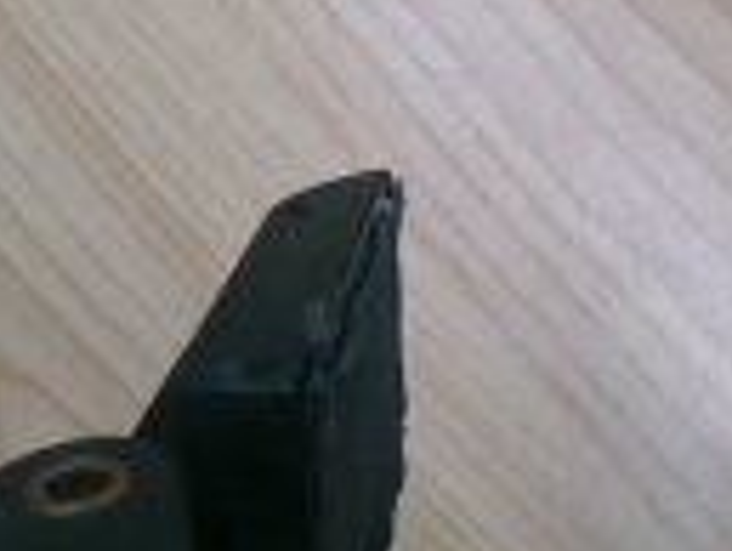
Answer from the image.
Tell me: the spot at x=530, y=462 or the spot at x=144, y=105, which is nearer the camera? It looks like the spot at x=530, y=462 is nearer.
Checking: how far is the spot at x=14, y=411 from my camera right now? The spot at x=14, y=411 sits about 7 inches away.
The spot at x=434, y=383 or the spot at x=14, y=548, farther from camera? The more distant is the spot at x=434, y=383.
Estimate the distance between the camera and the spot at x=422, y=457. Roughly 6 inches from the viewpoint.
